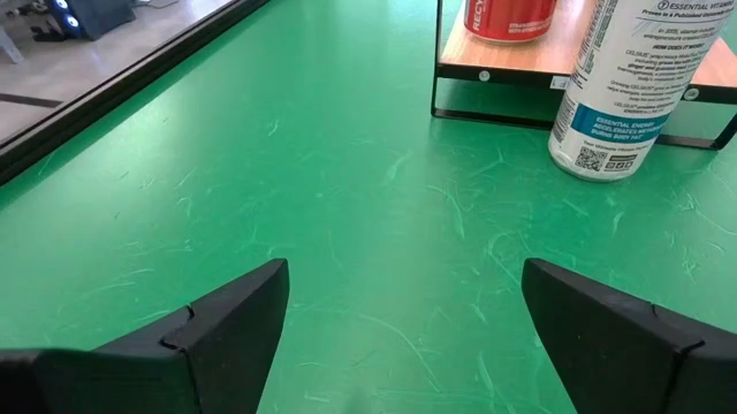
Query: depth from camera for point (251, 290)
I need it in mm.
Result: 83 millimeters.
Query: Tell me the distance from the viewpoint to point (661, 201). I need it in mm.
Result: 240 millimeters.
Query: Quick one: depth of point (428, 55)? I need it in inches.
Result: 15.4 inches.
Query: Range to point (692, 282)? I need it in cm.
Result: 20.0 centimeters.
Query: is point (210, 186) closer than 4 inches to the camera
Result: No.
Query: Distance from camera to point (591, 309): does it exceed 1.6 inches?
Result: Yes.
